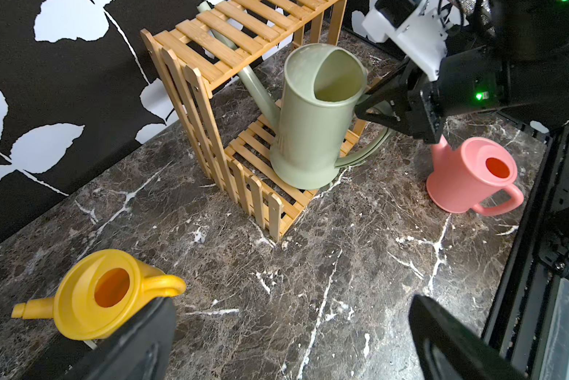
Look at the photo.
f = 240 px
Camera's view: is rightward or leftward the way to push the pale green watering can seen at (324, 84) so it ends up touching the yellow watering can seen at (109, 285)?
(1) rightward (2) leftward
(2) leftward
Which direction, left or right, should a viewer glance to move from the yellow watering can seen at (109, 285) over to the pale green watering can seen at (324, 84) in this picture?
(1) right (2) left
(1) right
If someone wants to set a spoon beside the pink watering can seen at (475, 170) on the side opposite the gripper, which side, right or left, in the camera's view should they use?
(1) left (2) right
(2) right
